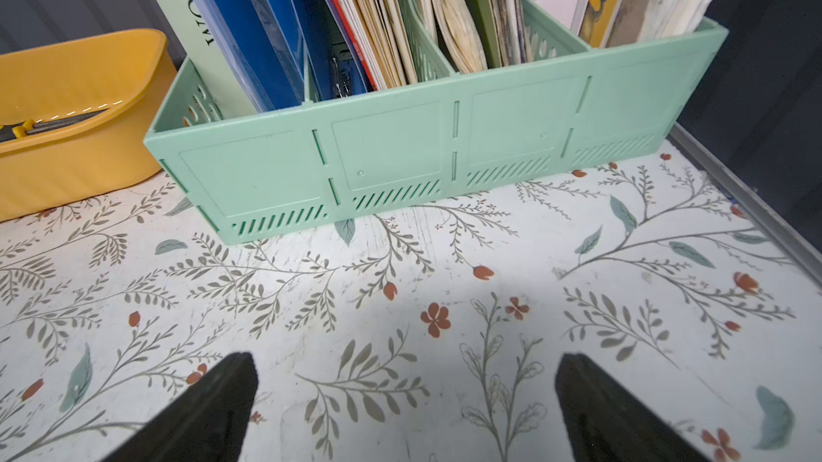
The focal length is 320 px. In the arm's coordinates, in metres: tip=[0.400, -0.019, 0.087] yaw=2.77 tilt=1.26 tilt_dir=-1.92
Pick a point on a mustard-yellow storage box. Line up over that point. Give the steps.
Mustard-yellow storage box: pixel (111, 72)
Where the gripper would land: (421, 431)
Gap right in the picture ≈ -0.333 m
Gap up in the picture ≈ 0.298 m
Picture right, in the arm's axes = (cos(yaw), sin(yaw)) = (cos(2.77), sin(2.77)) = (-0.932, 0.363)
Picture up, in the arm's axes = (-sin(yaw), cos(yaw)) = (-0.363, -0.932)
Move = gap right × picture right + gap up × picture up = -0.333 × (-0.932, 0.363) + 0.298 × (-0.363, -0.932) = (0.202, -0.399) m
Goal = tip + move = (0.400, -0.019) + (0.202, -0.399) = (0.602, -0.418) m
Distance to move = √(0.202² + (-0.399)²) = 0.447 m
Already lined up (within 0.02 m)? 0.447 ≥ 0.02, so no
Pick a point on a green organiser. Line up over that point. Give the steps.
Green organiser: pixel (277, 172)
Where the gripper would land: (421, 431)
Gap right in the picture ≈ -0.086 m
Gap up in the picture ≈ 0.115 m
Picture right, in the arm's axes = (cos(yaw), sin(yaw)) = (cos(2.77), sin(2.77)) = (-0.932, 0.363)
Picture up, in the arm's axes = (-sin(yaw), cos(yaw)) = (-0.363, -0.932)
Move = gap right × picture right + gap up × picture up = -0.086 × (-0.932, 0.363) + 0.115 × (-0.363, -0.932) = (0.038, -0.138) m
Goal = tip + move = (0.400, -0.019) + (0.038, -0.138) = (0.438, -0.157) m
Distance to move = √(0.038² + (-0.138)²) = 0.143 m
Already lined up (within 0.02 m)? 0.143 ≥ 0.02, so no
